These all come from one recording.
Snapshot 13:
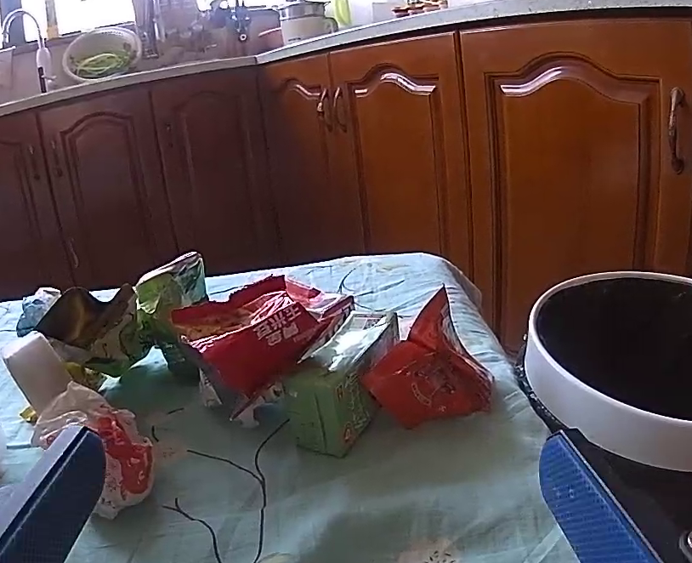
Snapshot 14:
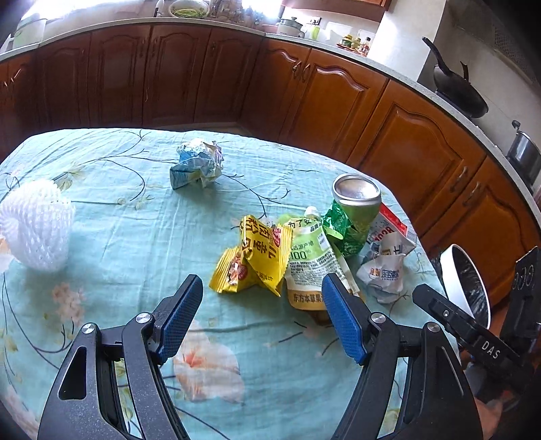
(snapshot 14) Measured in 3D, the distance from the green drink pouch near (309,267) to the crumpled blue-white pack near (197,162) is 14.5 cm.
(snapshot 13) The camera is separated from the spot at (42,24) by 160.2 cm.
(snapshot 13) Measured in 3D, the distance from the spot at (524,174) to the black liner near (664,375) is 53.6 cm.
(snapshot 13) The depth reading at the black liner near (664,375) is 37.0 cm.
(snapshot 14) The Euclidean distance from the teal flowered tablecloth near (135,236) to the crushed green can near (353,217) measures 19.6 cm.
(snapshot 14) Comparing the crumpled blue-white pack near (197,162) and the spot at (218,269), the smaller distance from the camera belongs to the spot at (218,269).
